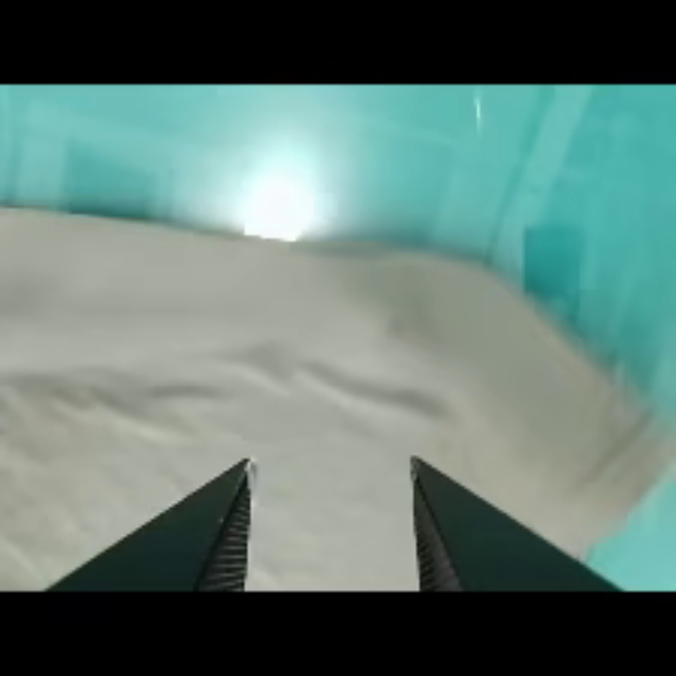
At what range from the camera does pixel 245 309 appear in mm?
300

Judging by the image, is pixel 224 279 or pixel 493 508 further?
pixel 224 279

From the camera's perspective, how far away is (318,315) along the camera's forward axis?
291 millimetres

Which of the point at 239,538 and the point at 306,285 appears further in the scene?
the point at 306,285

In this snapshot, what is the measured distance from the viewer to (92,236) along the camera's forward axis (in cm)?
30.7

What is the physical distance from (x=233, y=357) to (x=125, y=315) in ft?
0.172

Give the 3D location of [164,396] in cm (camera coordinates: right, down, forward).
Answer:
(-6.0, 1.0, 32.2)

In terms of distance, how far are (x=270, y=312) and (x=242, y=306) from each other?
12 millimetres

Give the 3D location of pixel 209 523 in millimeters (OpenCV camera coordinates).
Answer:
(-16, 28, 130)

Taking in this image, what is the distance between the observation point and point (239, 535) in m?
0.151

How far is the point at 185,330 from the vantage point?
1.009 feet

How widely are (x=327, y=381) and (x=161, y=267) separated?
0.292ft

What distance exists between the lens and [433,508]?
0.138 metres

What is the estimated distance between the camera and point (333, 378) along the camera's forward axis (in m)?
0.294

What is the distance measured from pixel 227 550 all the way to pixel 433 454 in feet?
0.549

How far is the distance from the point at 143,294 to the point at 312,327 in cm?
7.8

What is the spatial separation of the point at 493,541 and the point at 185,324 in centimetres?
21.2

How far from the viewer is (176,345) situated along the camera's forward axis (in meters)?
0.312

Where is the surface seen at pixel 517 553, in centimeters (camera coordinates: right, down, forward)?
(3.7, 2.9, 11.3)

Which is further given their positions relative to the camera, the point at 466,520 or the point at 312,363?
the point at 312,363

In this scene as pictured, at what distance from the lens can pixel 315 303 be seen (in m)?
0.290
